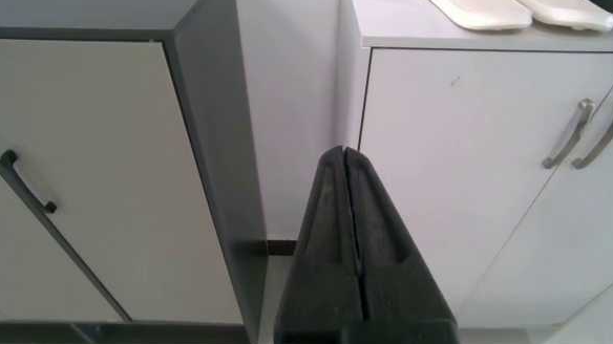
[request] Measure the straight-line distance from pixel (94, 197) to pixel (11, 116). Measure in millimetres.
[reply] 121
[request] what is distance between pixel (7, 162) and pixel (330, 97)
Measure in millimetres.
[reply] 445
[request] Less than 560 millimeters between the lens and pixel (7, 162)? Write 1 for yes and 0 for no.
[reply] 1
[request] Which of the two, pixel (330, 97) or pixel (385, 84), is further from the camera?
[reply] pixel (330, 97)
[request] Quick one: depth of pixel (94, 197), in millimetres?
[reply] 426
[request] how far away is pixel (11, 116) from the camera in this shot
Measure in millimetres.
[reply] 351
